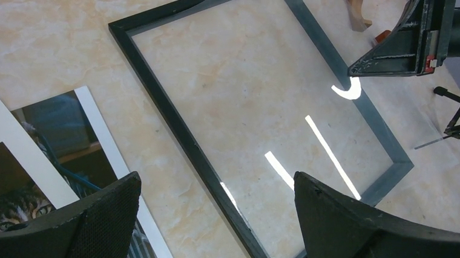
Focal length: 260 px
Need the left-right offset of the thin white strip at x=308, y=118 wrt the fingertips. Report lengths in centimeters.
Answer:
right: 15.1 cm
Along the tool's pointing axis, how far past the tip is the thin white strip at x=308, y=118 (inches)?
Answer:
9.2 in
